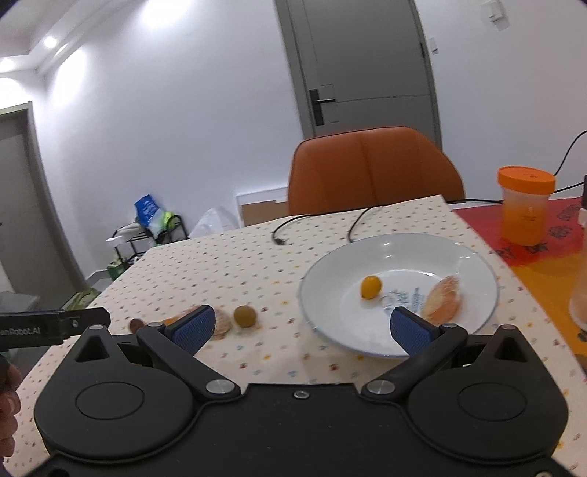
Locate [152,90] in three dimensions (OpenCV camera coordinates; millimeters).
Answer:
(-1042, -1071, 1491)

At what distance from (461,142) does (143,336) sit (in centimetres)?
160.0

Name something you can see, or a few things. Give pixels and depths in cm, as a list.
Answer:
- pale peeled segment (442, 302): 23.0 cm
- small yellow-orange fruit (371, 286): 28.3 cm
- white plate (367, 252): 33.8 cm
- orange-lidded cup (525, 205): 28.7 cm
- orange chair (371, 169): 67.9 cm

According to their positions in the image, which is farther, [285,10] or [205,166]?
[205,166]

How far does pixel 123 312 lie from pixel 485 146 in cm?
141.7

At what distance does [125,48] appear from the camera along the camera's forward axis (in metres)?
1.34

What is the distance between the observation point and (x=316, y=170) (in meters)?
0.63

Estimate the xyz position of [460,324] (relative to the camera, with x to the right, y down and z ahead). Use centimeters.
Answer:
(14.7, 7.5, 21.5)

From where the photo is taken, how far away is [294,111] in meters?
1.53

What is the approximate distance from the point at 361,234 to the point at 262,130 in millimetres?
1375

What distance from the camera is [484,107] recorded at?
90.2 cm

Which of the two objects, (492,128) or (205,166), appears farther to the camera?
(205,166)

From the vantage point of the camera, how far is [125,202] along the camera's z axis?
1.87 meters

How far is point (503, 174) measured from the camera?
31.0 centimetres

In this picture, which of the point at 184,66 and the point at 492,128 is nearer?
the point at 492,128

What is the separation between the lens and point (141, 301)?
0.39m

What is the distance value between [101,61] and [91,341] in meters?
2.49

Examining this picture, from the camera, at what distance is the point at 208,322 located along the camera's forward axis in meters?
0.12
